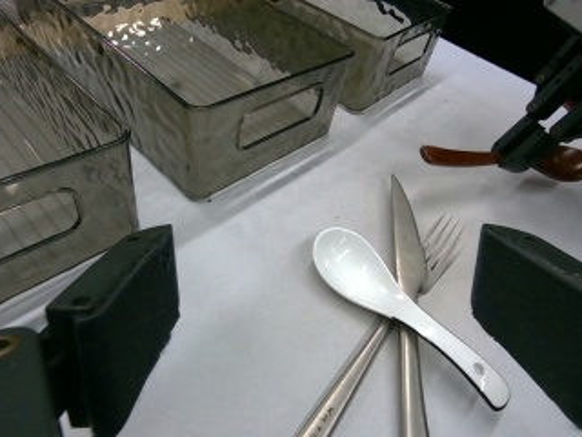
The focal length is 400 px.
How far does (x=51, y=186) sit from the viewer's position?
180 millimetres

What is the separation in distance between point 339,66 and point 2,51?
25.3 cm

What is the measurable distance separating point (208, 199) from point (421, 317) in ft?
0.53

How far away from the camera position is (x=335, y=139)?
354 millimetres

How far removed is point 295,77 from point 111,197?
0.14 metres

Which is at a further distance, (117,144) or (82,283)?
(117,144)

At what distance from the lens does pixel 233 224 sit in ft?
0.88

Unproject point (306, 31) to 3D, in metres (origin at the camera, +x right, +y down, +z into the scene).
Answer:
(0.013, -0.154, 0.324)

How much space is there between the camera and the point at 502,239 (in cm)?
8.7

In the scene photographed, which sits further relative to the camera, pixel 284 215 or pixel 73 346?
pixel 284 215

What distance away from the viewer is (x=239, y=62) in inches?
15.71

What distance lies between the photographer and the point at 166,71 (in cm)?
37.5

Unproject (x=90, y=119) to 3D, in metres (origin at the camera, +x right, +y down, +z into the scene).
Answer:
(-0.116, -0.057, 0.227)

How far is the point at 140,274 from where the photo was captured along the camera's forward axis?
3.04 inches

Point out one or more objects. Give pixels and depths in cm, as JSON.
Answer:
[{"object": "white spoon", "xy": [373, 277], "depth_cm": 24.3}, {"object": "fork", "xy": [442, 244], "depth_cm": 29.1}, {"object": "wooden spoon", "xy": [464, 157], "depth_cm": 30.3}, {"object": "knife", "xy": [402, 246], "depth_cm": 26.7}]

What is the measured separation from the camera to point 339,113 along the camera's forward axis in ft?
1.26

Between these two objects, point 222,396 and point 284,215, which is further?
point 284,215
